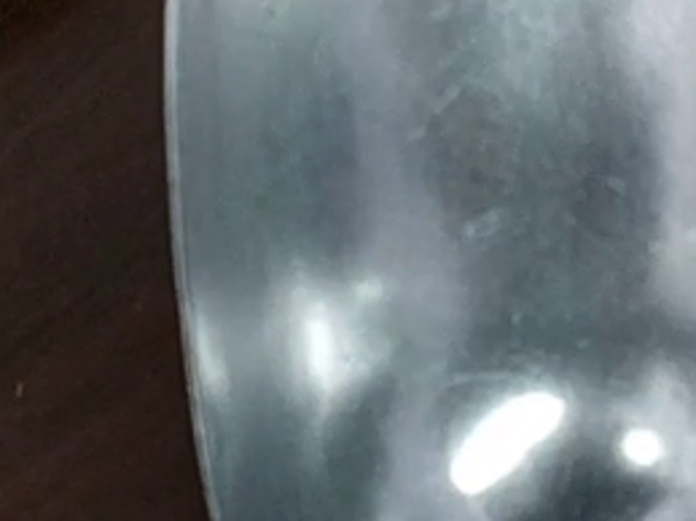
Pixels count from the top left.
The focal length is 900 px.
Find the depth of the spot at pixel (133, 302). ~0.171 m
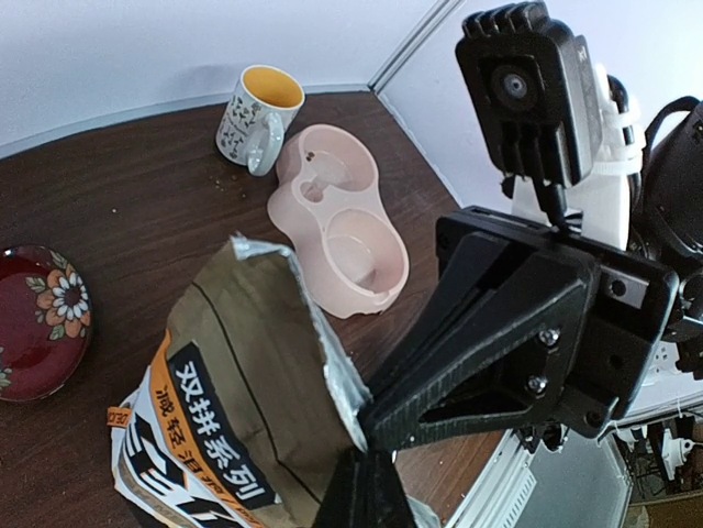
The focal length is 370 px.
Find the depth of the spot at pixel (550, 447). ~0.605 m
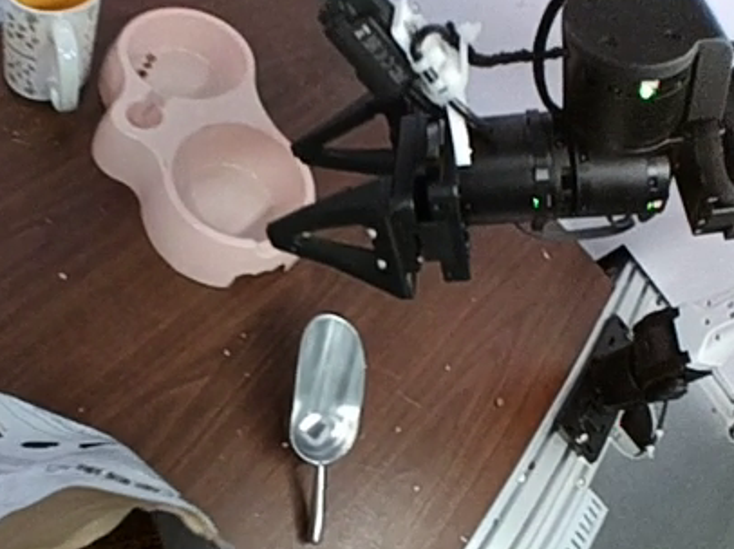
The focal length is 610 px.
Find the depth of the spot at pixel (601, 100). ~0.231 m
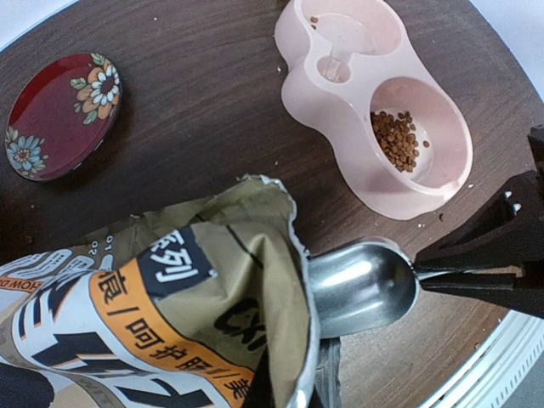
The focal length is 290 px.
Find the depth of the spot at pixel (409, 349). ~0.260 m
